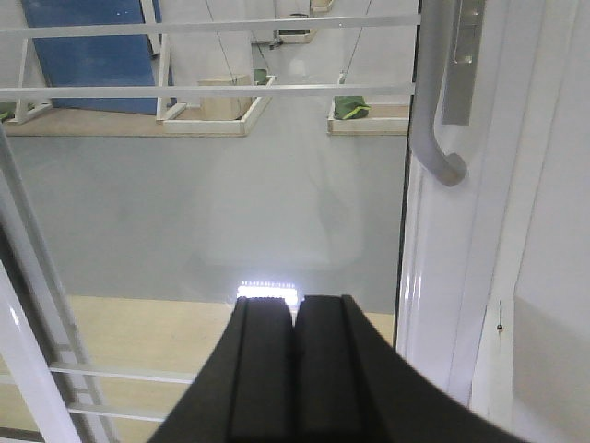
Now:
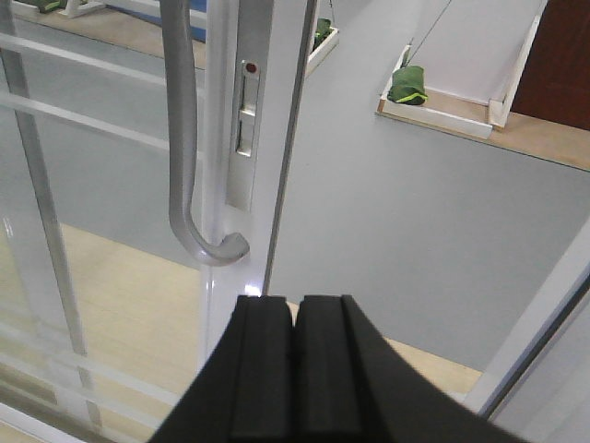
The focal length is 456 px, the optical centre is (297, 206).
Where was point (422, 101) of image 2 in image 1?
[366, 112]
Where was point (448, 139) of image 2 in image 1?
[399, 139]
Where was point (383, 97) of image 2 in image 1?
[331, 118]
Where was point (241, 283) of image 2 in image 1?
[199, 219]
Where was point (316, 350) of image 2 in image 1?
on the gripper
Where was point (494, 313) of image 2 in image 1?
hidden
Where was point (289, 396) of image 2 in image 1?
on the gripper
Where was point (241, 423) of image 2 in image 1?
on the gripper
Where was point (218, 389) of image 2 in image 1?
on the gripper
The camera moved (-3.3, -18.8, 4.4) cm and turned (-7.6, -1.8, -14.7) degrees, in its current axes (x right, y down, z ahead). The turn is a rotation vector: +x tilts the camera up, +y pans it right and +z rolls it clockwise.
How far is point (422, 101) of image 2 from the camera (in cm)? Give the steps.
Same point in image 1: (366, 112)
Lens distortion: small
Without the rotation = (366, 112) rotated by (7.6, 1.8, 14.7) degrees = (414, 70)
Disparity in y = 70 - 101 = -31 px
Pixels from centre = 70 - 206 = -136 px
Depth = (focal length × move down - pixels from centre × move ahead) / disparity = (456 × (-18.8) - (-136) × 4.4) / (-31) = (-8572.8 - (-598.4)) / (-31) = -7974.4 / (-31) = 257.2 cm
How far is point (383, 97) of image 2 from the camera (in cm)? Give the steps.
Same point in image 1: (331, 118)
Lens distortion: small
Without the rotation = (331, 118) rotated by (7.6, 1.8, 14.7) degrees = (377, 67)
Disparity in y = 67 - 97 = -30 px
Pixels from centre = 67 - 206 = -139 px
Depth = (focal length × move down - pixels from centre × move ahead) / disparity = (456 × (-18.8) - (-139) × 4.4) / (-30) = (-8572.8 - (-611.6)) / (-30) = -7961.2 / (-30) = 265.4 cm
